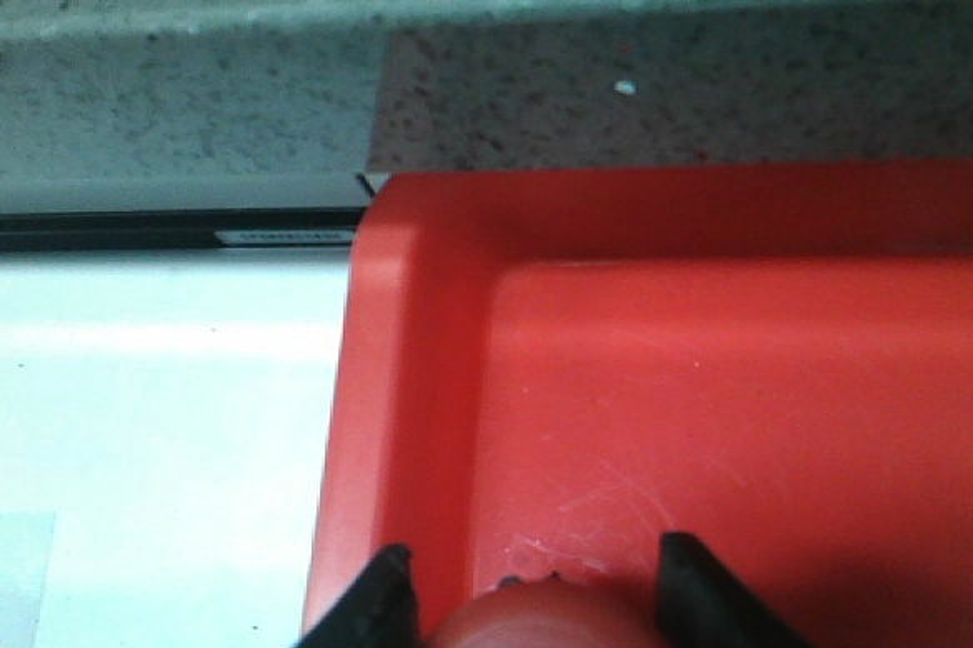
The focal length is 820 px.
Prompt: Is the red tray at (x=793, y=365) less than 20 centimetres away from the gripper tips or not? Reply YES or NO.
Response: YES

